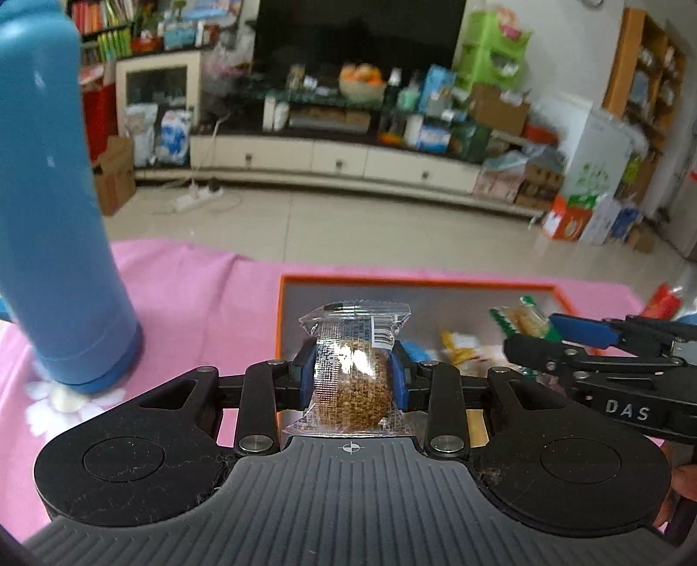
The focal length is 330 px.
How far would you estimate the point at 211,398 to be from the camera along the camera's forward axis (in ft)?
0.27

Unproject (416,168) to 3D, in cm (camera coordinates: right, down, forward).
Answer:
(27.6, -48.7, 141.9)

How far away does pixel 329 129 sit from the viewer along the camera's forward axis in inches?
53.11

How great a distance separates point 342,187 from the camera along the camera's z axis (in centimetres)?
150.8

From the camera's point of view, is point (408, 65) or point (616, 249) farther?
point (616, 249)

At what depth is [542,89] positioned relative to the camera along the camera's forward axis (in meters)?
1.58

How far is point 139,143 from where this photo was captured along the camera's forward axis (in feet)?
3.87

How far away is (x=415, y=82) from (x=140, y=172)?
1.34 meters

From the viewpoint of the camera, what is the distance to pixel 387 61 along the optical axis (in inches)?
52.05

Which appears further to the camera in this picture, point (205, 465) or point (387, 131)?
point (387, 131)

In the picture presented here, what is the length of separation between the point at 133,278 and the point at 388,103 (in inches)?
52.47

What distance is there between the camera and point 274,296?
0.37 m

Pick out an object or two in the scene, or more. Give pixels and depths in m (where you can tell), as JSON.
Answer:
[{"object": "clear-wrapped round brown grain cake", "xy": [353, 383]}, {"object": "tall blue plastic flask", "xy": [52, 209]}, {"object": "pink-clothed worktop", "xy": [209, 283], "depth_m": 0.365}, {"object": "orange-rimmed grey open box", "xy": [418, 281], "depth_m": 0.270}]

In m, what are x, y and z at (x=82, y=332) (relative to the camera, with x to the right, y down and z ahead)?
(-0.222, 0.046, 0.192)

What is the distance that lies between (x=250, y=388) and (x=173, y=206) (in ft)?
4.47

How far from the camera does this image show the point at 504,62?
1.40m

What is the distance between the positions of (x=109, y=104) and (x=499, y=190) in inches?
77.53

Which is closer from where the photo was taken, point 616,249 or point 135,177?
point 135,177
